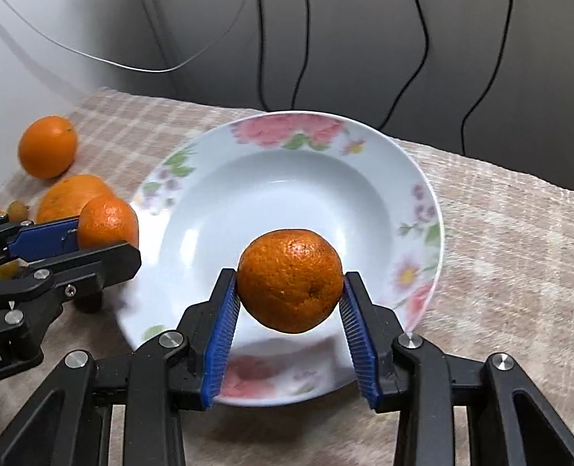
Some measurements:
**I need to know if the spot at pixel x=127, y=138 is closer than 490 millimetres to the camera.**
yes

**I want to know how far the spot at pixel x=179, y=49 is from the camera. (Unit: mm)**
437 millimetres

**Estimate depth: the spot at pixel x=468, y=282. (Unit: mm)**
156 millimetres

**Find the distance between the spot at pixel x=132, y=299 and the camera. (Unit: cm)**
15.2 centimetres

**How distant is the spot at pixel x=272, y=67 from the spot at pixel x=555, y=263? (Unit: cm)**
38.9 centimetres

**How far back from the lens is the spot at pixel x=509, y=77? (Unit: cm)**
23.5 centimetres

